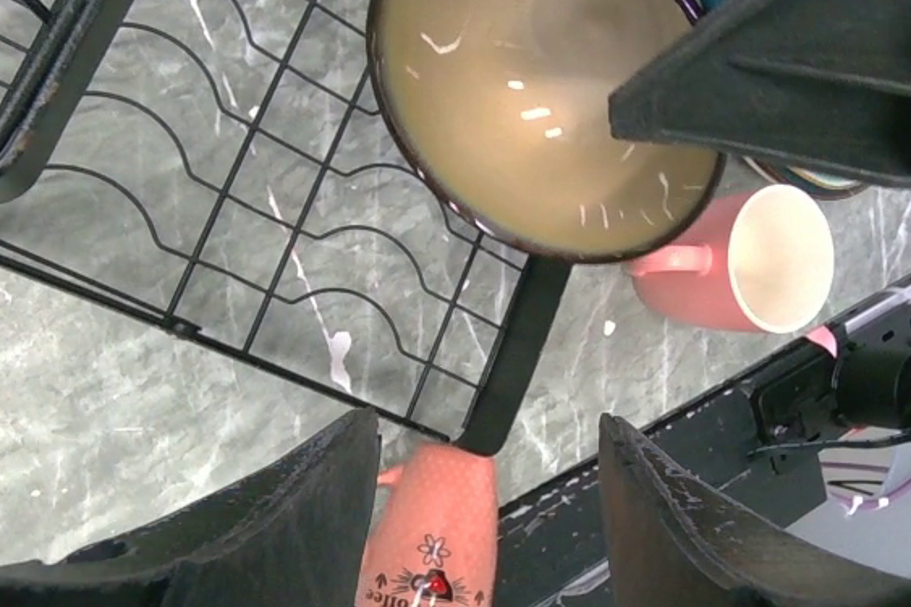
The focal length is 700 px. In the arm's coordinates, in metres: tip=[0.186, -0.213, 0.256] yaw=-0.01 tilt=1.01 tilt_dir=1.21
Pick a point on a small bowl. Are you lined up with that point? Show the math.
Small bowl: pixel (495, 73)
Spot straight below the gripper: (276, 389)
Error right in the image ≈ 0.031 m
Error up in the image ≈ 0.105 m
Image right, in the arm's axes = (cos(yaw), sin(yaw)) = (cos(-0.01), sin(-0.01)) = (1.000, -0.010)
Image up, in the arm's axes = (-sin(yaw), cos(yaw)) = (0.010, 1.000)
Move = error right * image right + error up * image up = 0.031 * (1.000, -0.010) + 0.105 * (0.010, 1.000) = (0.032, 0.105) m
Goal = tip + move = (0.186, -0.213) + (0.032, 0.105) = (0.218, -0.108) m
Distance to move = sqrt(0.032^2 + 0.105^2) = 0.110 m
Lined up (within 0.02 m)? 0.110 >= 0.02, so no
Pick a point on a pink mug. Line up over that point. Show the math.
Pink mug: pixel (706, 272)
Spot straight below the gripper: (276, 389)
Error right in the image ≈ 0.206 m
Error up in the image ≈ 0.066 m
Image right, in the arm's axes = (cos(yaw), sin(yaw)) = (cos(-0.01), sin(-0.01)) = (1.000, -0.010)
Image up, in the arm's axes = (-sin(yaw), cos(yaw)) = (0.010, 1.000)
Move = error right * image right + error up * image up = 0.206 * (1.000, -0.010) + 0.066 * (0.010, 1.000) = (0.207, 0.064) m
Goal = tip + move = (0.186, -0.213) + (0.207, 0.064) = (0.393, -0.149) m
Distance to move = sqrt(0.207^2 + 0.064^2) = 0.217 m
Lined up before moving (within 0.02 m)? 0.217 >= 0.02, so no
